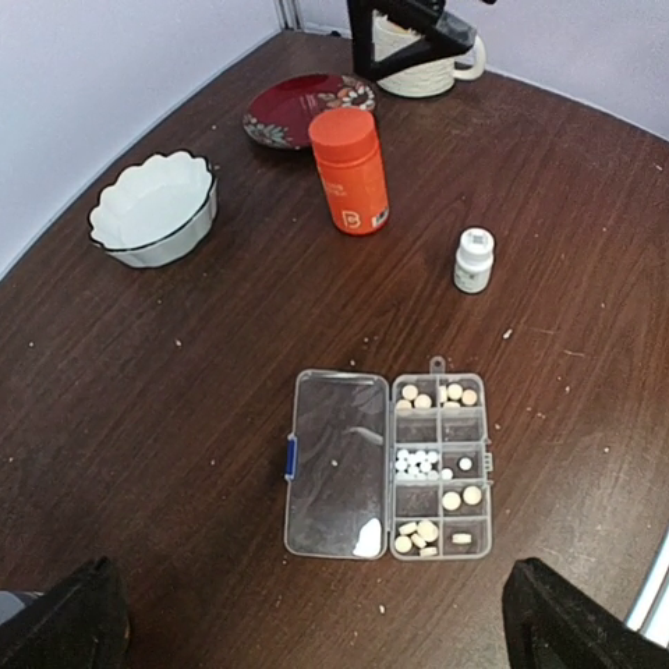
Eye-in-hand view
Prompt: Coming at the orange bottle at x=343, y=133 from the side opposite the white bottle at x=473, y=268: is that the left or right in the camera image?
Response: left

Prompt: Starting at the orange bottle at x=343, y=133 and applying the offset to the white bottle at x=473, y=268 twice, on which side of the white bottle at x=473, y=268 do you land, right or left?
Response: right

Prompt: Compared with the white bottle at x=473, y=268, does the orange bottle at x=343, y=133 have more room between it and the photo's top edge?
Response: no

